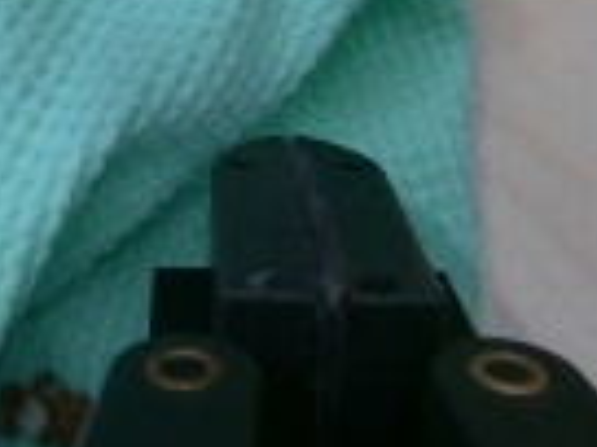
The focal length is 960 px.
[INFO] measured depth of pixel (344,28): 11 cm
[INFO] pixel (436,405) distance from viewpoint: 7 cm
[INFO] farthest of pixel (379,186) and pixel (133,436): Pixel (379,186)
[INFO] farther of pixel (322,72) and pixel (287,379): Pixel (322,72)
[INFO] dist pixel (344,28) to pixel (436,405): 5 cm
